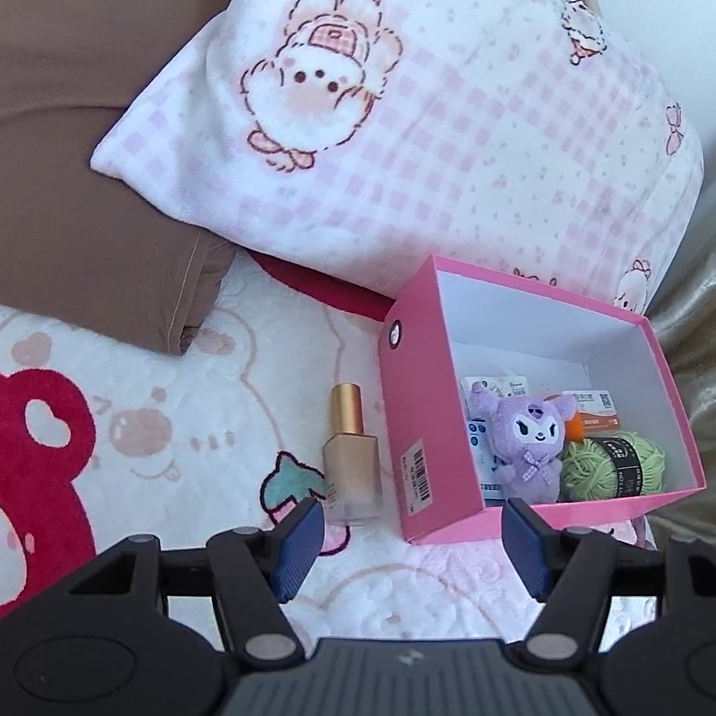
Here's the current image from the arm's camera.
The pink box near [462, 320] doesn't move. Which way, right or left, does the frosted beige bottle need to travel in the image to reach it?
right

Looking at this image, is the frosted beige bottle narrow enough for a gripper whose fingers open to 9.3 cm? Reply YES or NO.
YES

In the image, to move the frosted beige bottle to the pink box near [462, 320], is the direction down or up?
up

